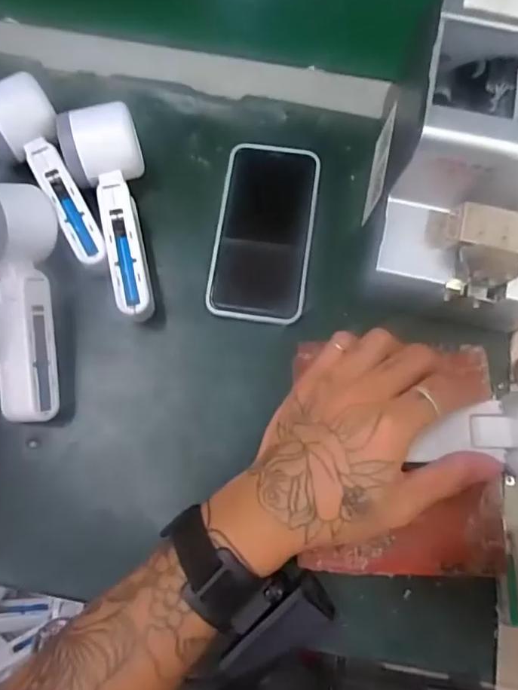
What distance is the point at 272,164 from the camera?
422 mm

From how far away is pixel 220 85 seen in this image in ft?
1.43

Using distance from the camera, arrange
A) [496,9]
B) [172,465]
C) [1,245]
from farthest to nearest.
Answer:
[172,465]
[1,245]
[496,9]

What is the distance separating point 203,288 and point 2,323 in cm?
14.5

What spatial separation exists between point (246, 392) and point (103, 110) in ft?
0.77

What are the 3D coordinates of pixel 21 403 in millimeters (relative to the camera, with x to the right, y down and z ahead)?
(-161, 39, 361)

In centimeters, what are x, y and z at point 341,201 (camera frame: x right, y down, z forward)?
(6.8, -11.8, 42.9)

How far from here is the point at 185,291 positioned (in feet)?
1.34

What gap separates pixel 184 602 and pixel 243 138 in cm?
33.6

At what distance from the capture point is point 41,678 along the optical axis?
30.0 centimetres

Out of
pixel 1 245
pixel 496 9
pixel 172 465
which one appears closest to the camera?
pixel 496 9

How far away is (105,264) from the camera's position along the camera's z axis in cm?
37.3

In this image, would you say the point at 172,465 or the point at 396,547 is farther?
the point at 172,465

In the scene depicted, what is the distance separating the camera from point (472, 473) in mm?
327

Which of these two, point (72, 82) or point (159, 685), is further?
point (72, 82)

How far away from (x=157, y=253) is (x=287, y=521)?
0.22m

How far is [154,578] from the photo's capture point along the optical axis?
310 mm

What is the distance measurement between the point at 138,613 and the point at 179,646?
2.8cm

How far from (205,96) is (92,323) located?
21.2 centimetres

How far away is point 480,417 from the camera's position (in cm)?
34.4

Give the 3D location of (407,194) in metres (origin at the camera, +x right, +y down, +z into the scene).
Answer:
(0.098, -0.099, 0.346)

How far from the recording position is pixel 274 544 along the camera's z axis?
12.03 inches

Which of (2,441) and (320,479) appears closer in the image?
(320,479)
